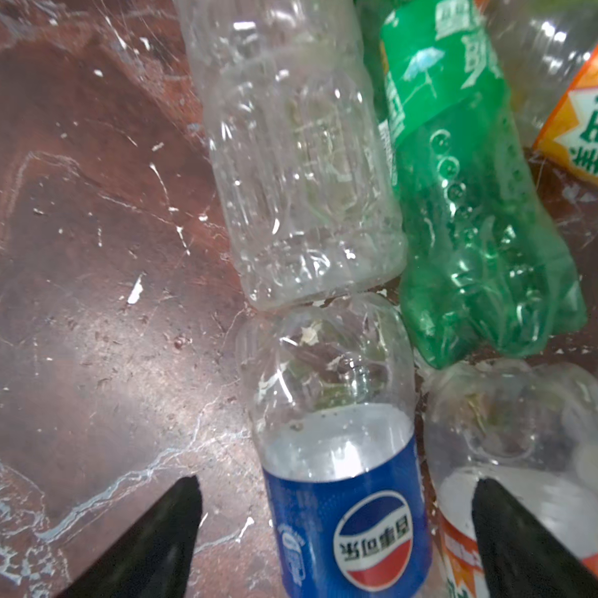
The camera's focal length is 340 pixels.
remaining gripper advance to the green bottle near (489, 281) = 2.5 cm
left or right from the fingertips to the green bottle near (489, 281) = right
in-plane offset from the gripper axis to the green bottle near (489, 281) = 4.6 cm right, 5.0 cm up
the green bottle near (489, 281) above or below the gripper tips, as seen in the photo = above
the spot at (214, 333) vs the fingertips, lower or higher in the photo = higher
